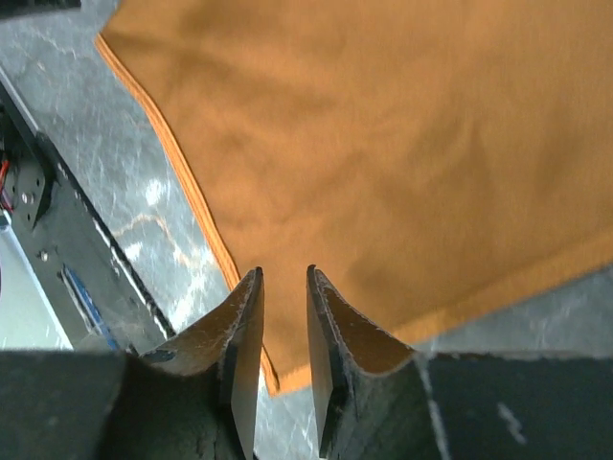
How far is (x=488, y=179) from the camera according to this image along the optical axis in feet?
0.482

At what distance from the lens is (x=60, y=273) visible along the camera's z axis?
1.115 ft

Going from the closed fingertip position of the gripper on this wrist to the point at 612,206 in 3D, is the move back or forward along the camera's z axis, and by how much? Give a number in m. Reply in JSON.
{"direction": "back", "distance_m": 0.021}

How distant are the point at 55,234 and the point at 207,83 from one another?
0.737ft

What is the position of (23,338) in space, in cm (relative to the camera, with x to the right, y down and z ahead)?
(-29.3, 11.3, 41.3)

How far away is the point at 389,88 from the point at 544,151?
0.199ft

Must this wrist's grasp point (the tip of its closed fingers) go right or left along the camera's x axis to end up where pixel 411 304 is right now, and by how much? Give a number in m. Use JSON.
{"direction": "right", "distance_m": 0.049}

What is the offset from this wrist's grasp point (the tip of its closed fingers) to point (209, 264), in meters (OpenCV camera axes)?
(-0.049, 0.003, 0.091)

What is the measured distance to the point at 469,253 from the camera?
0.152 meters

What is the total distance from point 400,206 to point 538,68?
0.064m

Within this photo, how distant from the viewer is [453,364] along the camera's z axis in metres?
0.034

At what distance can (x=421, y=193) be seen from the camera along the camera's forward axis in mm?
161

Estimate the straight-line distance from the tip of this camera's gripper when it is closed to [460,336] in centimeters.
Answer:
7.1

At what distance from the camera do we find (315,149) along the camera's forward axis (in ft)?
0.613

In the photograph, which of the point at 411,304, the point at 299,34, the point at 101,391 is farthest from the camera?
the point at 299,34

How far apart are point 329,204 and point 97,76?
0.721ft

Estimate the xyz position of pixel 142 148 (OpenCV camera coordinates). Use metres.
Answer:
(-0.109, -0.054, 0.269)

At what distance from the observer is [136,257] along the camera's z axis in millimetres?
284

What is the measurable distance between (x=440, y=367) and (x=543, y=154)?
5.04 inches

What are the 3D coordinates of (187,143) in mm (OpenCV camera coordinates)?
(-69, -50, 237)

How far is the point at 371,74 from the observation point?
0.169 m

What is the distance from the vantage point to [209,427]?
0.183 ft

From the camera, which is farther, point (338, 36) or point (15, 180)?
point (15, 180)

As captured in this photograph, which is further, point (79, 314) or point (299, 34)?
point (79, 314)

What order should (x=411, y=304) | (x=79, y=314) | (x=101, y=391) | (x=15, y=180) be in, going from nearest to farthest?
(x=101, y=391)
(x=411, y=304)
(x=79, y=314)
(x=15, y=180)

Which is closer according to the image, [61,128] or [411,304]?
[411,304]

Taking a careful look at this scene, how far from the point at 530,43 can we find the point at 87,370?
0.156 m
